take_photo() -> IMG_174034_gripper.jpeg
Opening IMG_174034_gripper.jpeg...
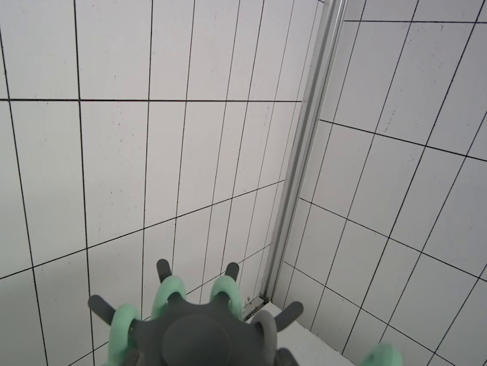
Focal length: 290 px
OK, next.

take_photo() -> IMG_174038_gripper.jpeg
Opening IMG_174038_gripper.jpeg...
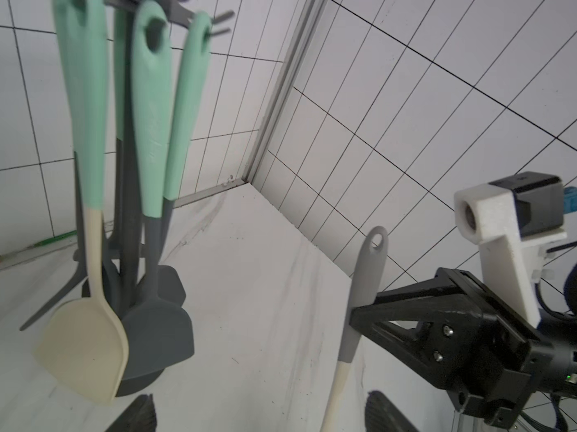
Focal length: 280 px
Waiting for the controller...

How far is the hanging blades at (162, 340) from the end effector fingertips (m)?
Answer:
0.235 m
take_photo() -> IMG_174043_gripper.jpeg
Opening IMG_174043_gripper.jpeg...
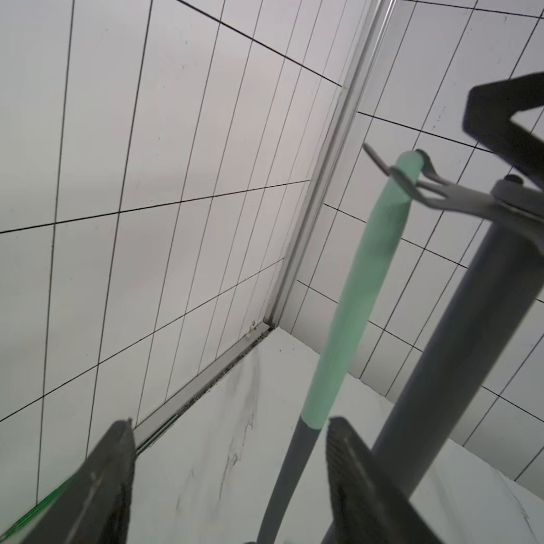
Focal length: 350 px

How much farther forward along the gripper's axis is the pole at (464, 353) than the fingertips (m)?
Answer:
0.025 m
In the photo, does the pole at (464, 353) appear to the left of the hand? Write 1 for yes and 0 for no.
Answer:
0
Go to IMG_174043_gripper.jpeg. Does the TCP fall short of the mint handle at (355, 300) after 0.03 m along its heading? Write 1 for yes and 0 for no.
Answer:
1
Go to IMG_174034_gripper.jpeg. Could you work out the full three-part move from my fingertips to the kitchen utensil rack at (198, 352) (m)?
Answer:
left 0.003 m, then up 0.001 m, then forward 0.002 m
